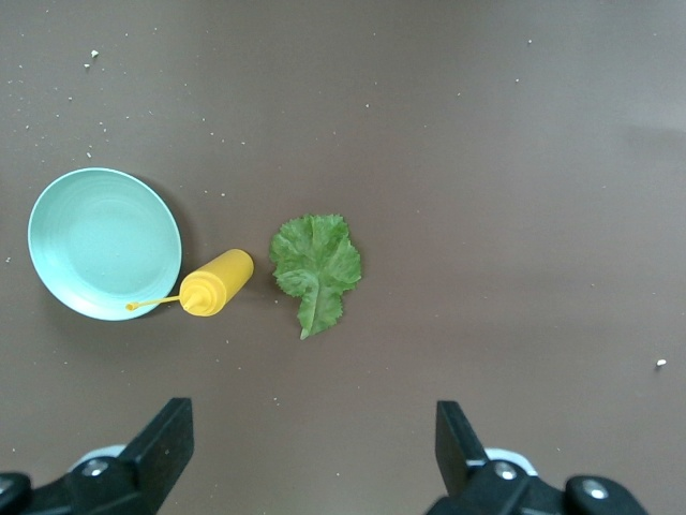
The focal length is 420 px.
Query: If I crop a thin strip at a time from the right side, which of the yellow squeeze bottle seen at [212, 284] or the green lettuce leaf stays in the picture longer?
Result: the yellow squeeze bottle
Query: If the frame were rotated by two half-turns, where would the yellow squeeze bottle seen at [212, 284] sit relative to the green lettuce leaf, right or left?
Result: left
